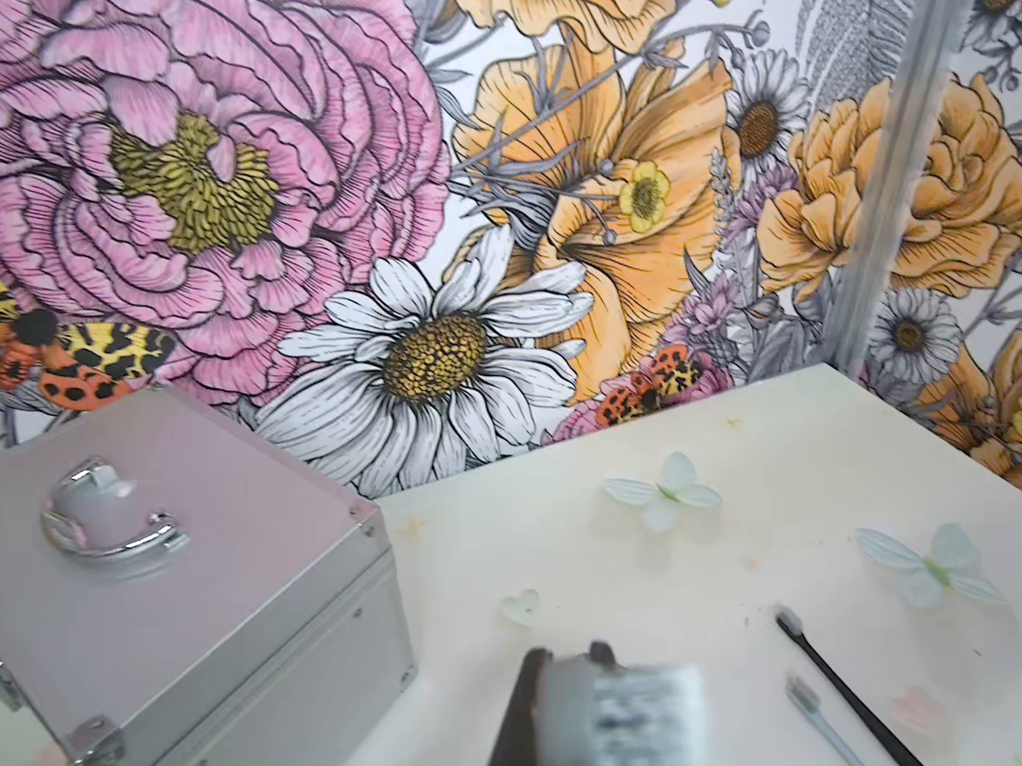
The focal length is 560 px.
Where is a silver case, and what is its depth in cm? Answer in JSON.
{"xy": [210, 667], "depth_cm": 26.0}
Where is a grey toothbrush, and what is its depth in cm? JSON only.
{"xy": [805, 698], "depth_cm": 39.5}
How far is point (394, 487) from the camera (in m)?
0.591
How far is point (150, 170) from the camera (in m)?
0.382
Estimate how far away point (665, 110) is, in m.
0.532
